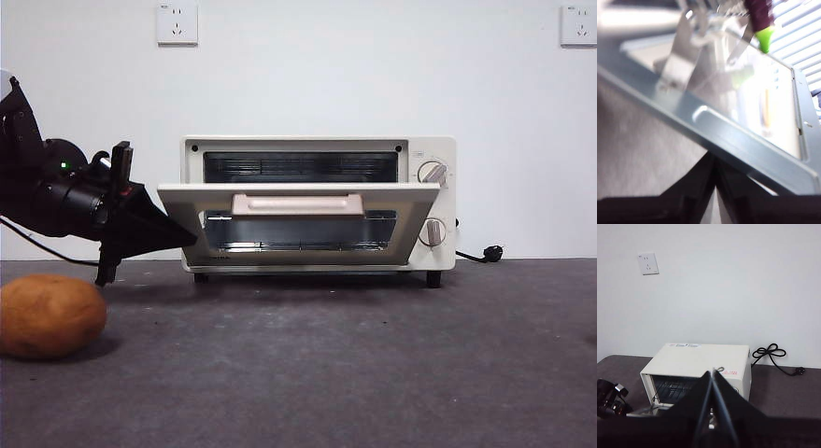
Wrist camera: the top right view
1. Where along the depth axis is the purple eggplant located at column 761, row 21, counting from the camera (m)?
approximately 0.231 m
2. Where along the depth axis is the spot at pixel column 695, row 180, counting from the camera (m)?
approximately 0.091 m
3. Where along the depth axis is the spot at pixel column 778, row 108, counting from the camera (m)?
approximately 0.186 m
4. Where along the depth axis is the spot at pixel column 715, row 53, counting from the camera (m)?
approximately 0.268 m
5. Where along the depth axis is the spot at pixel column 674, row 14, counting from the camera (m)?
approximately 0.228 m
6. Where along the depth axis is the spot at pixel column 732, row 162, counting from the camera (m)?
approximately 0.099 m
